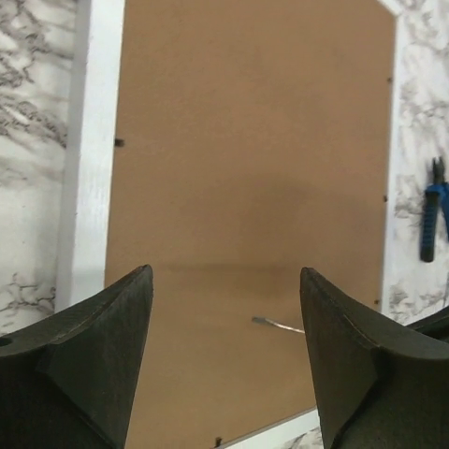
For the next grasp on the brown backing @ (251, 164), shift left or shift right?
Right.
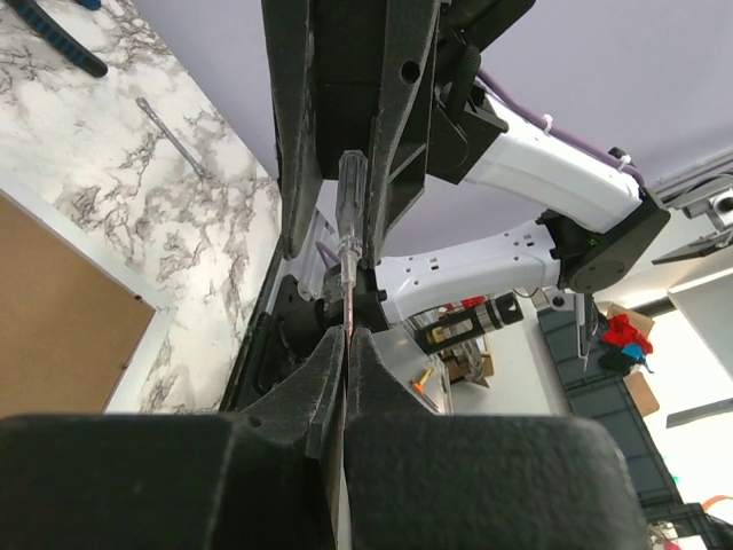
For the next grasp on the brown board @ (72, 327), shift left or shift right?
Left.
